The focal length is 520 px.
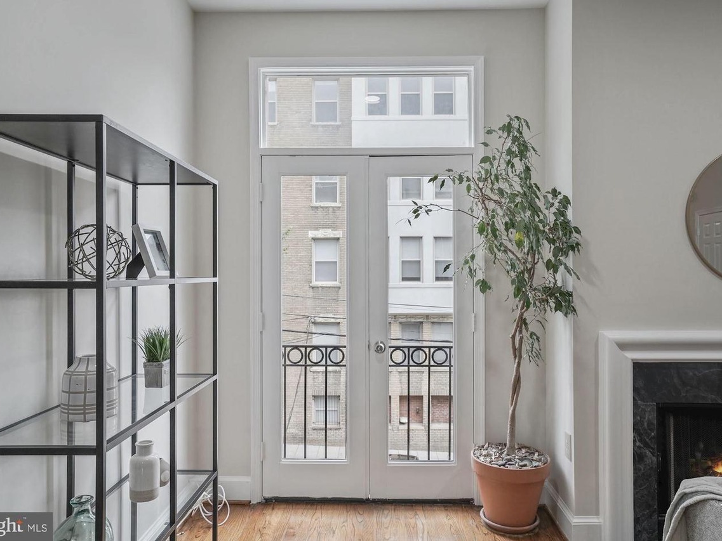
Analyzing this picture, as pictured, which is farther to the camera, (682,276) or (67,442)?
(682,276)

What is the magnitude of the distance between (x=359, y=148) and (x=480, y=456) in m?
1.82

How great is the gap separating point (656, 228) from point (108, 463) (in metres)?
2.63

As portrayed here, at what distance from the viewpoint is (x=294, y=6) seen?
9.67 feet

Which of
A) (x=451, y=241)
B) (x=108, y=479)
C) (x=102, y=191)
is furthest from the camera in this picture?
(x=451, y=241)

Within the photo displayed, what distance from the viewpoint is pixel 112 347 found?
2081mm

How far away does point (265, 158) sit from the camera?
304cm

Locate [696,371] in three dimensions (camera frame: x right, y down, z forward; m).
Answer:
(1.58, 0.48, 2.43)

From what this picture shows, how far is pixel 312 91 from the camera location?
3079 millimetres

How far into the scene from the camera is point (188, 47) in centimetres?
294

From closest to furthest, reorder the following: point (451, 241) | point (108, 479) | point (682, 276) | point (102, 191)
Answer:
point (102, 191)
point (108, 479)
point (682, 276)
point (451, 241)

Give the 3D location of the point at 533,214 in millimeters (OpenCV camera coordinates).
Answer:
(822, -266, 2470)

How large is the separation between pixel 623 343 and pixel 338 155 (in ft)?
5.89

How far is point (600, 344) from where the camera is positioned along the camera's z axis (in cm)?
249

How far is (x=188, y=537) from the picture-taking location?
2647 mm

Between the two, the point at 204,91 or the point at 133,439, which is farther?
the point at 204,91

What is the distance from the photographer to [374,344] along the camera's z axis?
3017mm

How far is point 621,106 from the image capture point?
2.51 m

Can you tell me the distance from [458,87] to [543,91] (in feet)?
1.57

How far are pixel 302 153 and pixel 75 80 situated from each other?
1358mm

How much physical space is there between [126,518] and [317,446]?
1091 millimetres

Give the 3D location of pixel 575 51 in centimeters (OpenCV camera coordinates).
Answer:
(104, -107, 251)

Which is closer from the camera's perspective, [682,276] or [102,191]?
[102,191]
